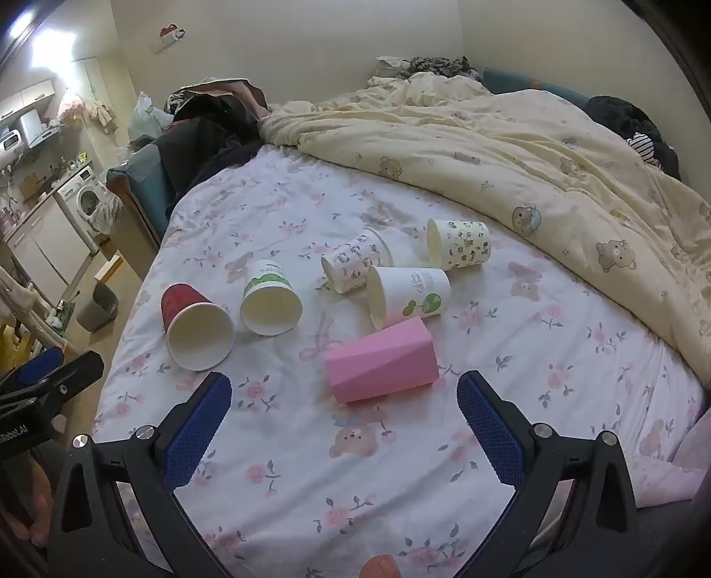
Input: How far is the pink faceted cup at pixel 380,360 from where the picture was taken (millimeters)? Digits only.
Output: 227
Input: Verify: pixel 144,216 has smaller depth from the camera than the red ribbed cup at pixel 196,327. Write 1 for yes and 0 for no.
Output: 0
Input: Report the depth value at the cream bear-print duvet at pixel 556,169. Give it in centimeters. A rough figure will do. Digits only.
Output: 38
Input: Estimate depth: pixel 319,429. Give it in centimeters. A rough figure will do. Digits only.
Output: 24
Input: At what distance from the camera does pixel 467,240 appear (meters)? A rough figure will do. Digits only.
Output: 0.29
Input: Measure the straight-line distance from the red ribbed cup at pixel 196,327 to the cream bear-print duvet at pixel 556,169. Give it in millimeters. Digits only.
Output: 671
